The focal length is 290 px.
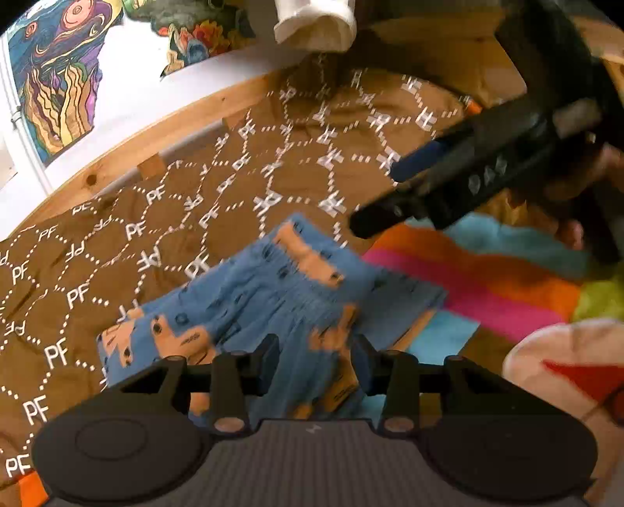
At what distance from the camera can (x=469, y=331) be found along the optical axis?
0.173 m

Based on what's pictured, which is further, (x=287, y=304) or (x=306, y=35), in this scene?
(x=306, y=35)

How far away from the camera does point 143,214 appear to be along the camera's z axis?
14.77 inches

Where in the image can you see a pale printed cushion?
[565,362]

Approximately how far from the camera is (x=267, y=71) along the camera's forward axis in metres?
0.549

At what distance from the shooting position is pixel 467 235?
0.239 metres

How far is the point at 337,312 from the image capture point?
7.79 inches

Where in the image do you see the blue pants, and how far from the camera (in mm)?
[264,296], 218 mm

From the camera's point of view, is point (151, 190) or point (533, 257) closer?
point (533, 257)

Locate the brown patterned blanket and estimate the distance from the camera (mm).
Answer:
(194, 202), 403 mm

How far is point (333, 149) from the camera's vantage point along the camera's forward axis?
350 millimetres

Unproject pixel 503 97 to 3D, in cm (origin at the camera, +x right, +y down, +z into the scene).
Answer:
(37.4, -34.0, 40.3)

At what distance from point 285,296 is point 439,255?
13.2cm

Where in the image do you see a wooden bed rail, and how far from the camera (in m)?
(156, 144), 0.424 m

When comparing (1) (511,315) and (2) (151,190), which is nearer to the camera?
(1) (511,315)

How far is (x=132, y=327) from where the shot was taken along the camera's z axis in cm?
19.3

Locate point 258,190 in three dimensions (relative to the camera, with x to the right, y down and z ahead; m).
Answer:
(-0.066, -0.092, 0.324)

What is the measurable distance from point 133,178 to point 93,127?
0.149 m

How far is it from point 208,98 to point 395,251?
0.452 meters

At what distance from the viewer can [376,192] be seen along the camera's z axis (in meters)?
0.320

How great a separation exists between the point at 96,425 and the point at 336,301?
7.00 inches
